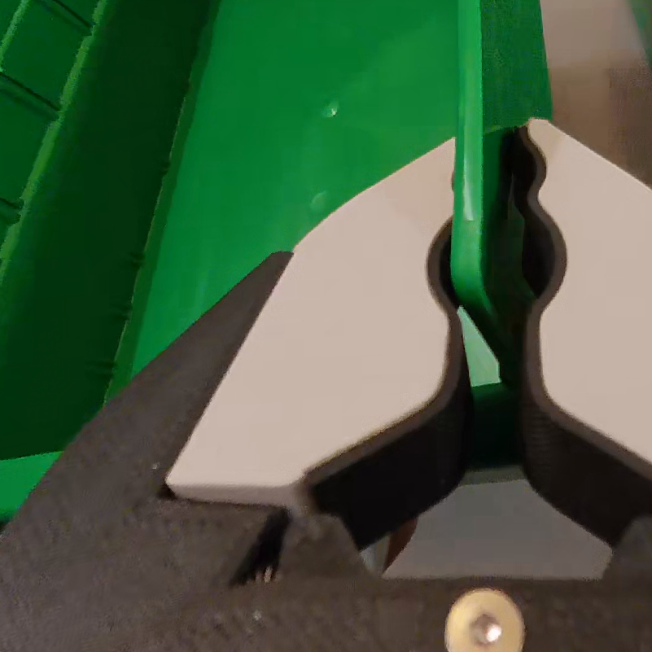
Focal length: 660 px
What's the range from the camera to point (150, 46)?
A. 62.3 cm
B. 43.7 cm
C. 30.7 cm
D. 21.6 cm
C
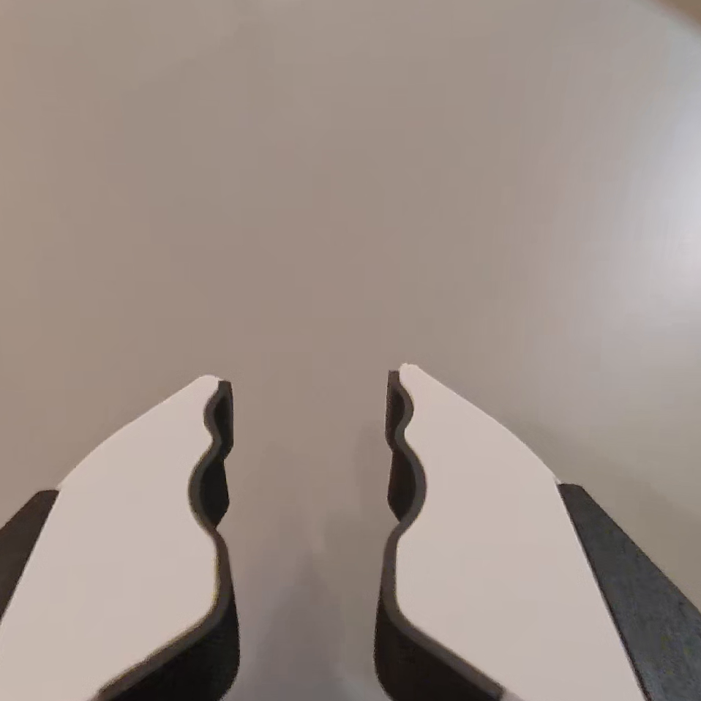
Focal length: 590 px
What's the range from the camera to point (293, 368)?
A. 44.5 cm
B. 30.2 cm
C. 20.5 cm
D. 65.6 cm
C
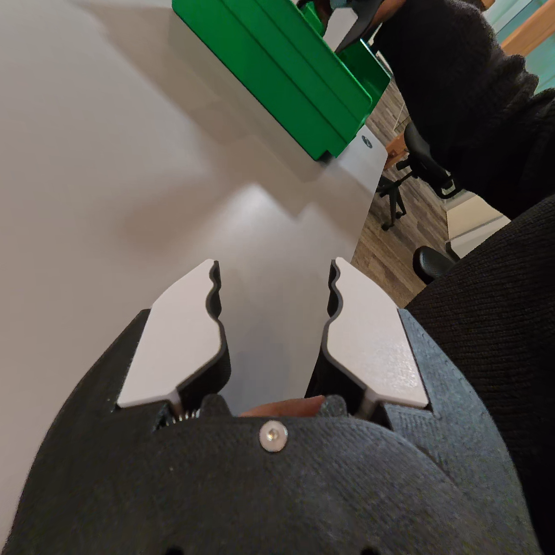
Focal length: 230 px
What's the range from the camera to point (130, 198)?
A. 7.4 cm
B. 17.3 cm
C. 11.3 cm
B
